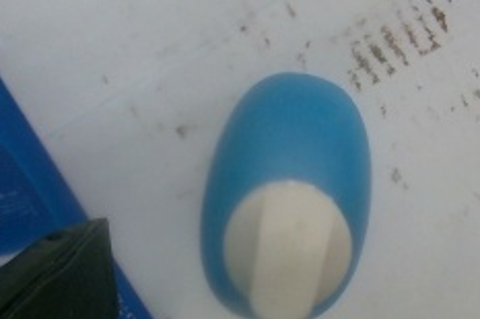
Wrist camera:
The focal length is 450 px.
[request] At what distance from the camera does the white cap at [287, 231] appear, in m? Format: JSON
[reply] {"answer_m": 0.106}
[request] Measure the width of the white cap at [287, 231] from the image. (Unit: m) Format: JSON
[reply] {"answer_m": 0.031}
